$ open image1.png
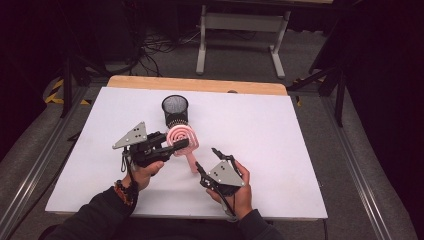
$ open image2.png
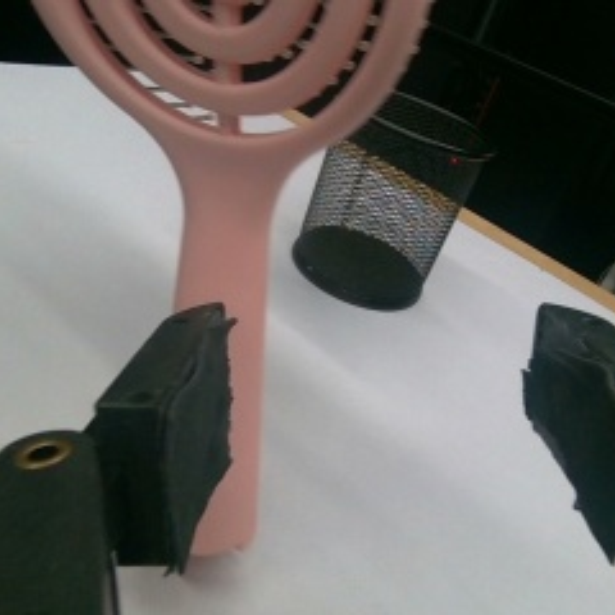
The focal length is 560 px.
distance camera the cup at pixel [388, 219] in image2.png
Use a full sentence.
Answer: Relative to the camera, the cup at pixel [388, 219] in image2.png sits at a depth of 286 mm.
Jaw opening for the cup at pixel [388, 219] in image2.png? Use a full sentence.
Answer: To grasp the cup at pixel [388, 219] in image2.png, the gripper must open about 76 mm.
